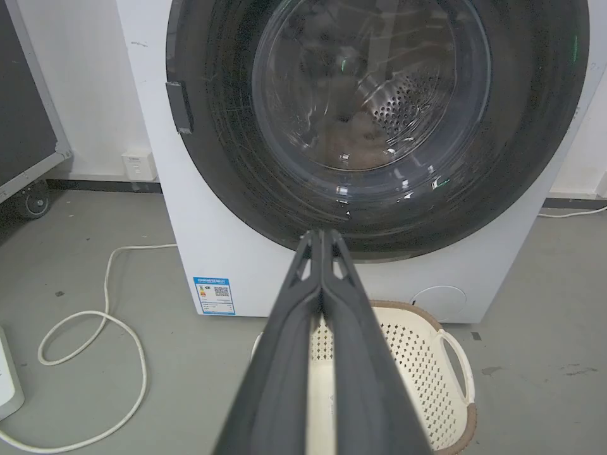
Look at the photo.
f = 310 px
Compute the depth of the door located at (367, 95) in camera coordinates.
Around 437 mm.

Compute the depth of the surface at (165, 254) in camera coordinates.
Around 892 mm.

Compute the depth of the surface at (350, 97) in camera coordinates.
Around 442 mm.

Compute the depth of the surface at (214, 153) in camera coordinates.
Around 427 mm.

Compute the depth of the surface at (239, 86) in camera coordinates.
Around 400 mm.

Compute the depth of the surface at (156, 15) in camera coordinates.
Around 361 mm.

